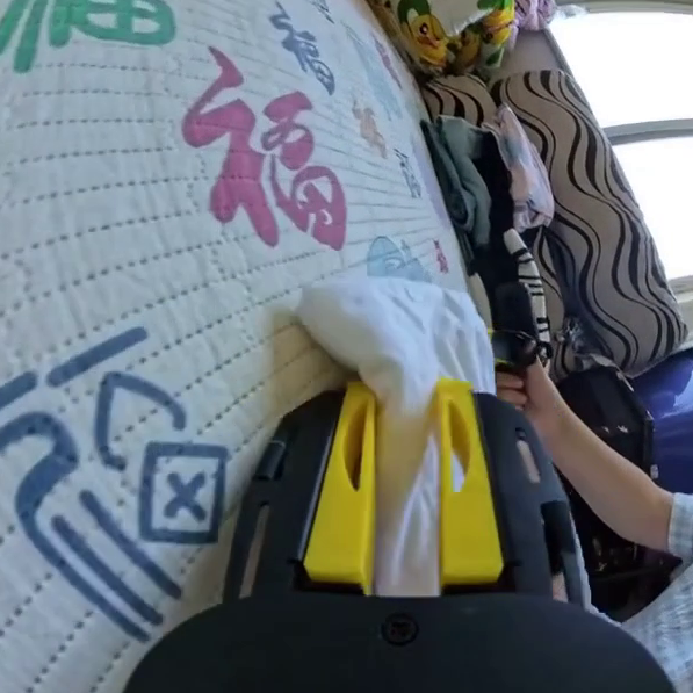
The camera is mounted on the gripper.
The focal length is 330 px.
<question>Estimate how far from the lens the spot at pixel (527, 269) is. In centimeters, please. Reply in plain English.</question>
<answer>In camera coordinates, the spot at pixel (527, 269) has a depth of 56.5 cm.</answer>
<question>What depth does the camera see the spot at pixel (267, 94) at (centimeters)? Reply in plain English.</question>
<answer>The spot at pixel (267, 94) has a depth from the camera of 15.5 cm.</answer>
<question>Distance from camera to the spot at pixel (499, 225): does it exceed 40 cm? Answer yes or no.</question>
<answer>yes</answer>
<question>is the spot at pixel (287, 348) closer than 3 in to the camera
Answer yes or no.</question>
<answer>no</answer>
